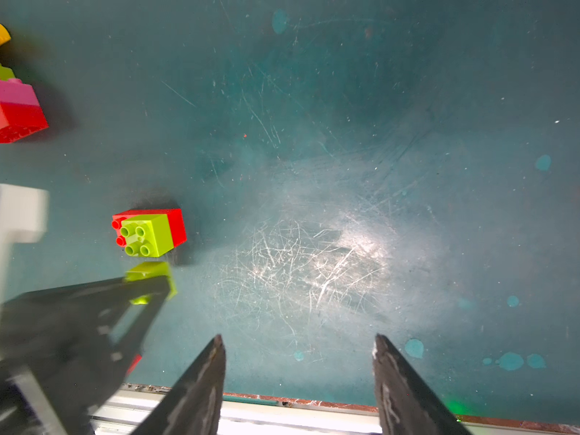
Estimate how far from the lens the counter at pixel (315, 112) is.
The counter at pixel (315, 112) appears at a camera distance of 0.195 meters.
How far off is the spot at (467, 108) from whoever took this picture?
The picture puts the spot at (467, 108) at a depth of 0.172 meters.
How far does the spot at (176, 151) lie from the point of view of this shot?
The spot at (176, 151) appears at a camera distance of 0.232 meters.
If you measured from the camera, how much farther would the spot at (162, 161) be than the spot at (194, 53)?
Seen from the camera, the spot at (162, 161) lies further off than the spot at (194, 53) by about 0.033 meters.
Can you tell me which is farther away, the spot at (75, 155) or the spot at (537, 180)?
Of the spot at (75, 155) and the spot at (537, 180), the one farther from the camera is the spot at (75, 155).
